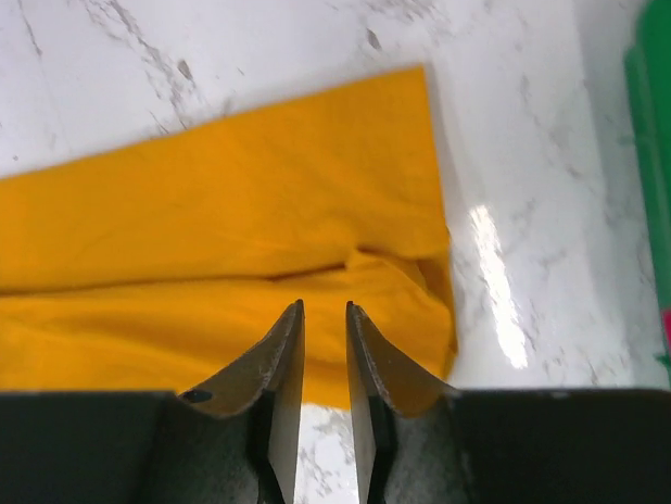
Is it the case that the point at column 59, row 242 is closer to the camera than the point at column 333, row 184? Return a boolean.
Answer:
False
Next, the distance between the point at column 637, row 204 and the point at column 121, row 163.
Answer:
33.4 cm.
How far back from the lens is the point at column 637, row 204?
Answer:
24.0 cm.
